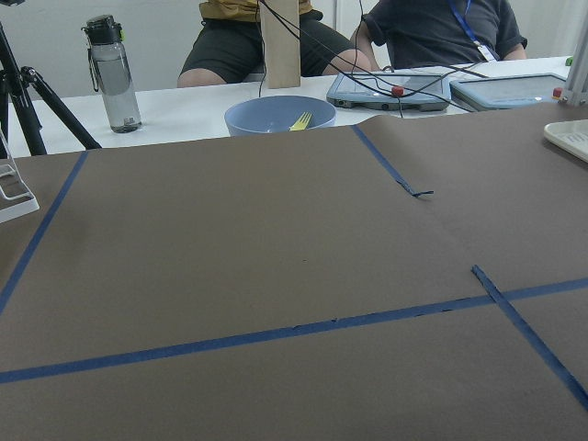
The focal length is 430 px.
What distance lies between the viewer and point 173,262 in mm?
395

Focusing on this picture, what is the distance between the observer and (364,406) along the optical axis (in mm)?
268

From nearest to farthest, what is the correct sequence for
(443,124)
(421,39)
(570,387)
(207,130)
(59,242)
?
(570,387), (59,242), (443,124), (207,130), (421,39)

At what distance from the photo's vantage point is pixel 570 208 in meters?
0.45

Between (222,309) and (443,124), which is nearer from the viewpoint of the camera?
(222,309)

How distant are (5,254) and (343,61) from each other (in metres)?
1.16

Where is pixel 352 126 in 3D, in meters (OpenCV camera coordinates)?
(0.089, -0.149, 0.661)

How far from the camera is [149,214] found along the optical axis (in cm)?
46.6

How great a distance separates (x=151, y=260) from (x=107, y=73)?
2.083ft

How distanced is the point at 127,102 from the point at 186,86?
377mm

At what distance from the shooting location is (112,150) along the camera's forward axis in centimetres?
61.5

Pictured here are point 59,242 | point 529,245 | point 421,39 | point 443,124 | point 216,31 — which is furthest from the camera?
point 421,39

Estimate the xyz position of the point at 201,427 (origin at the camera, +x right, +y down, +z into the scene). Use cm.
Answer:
(-5.7, 12.5, 26.0)

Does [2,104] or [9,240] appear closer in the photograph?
[9,240]

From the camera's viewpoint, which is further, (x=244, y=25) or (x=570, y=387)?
(x=244, y=25)

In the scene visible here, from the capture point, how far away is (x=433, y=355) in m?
0.30

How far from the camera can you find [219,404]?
27.3cm

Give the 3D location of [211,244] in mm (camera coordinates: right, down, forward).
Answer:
(-81, 21, 417)

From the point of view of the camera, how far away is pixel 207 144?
0.62 metres

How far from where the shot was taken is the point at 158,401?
0.28m

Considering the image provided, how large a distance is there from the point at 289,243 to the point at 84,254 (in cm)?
19.7

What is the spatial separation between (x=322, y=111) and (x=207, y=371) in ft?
1.95

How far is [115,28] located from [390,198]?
697 mm
